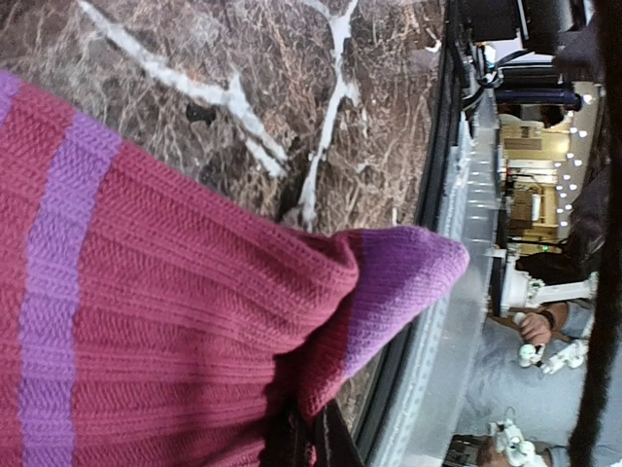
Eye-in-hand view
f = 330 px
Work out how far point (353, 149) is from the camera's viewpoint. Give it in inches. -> About 5.1 in.
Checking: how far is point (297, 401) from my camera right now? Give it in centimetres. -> About 8.2 cm.
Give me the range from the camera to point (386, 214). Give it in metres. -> About 0.158 m.
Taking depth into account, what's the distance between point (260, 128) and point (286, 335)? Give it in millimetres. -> About 55 mm.
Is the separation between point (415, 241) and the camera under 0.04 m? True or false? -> False.
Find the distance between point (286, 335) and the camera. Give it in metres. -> About 0.078 m.
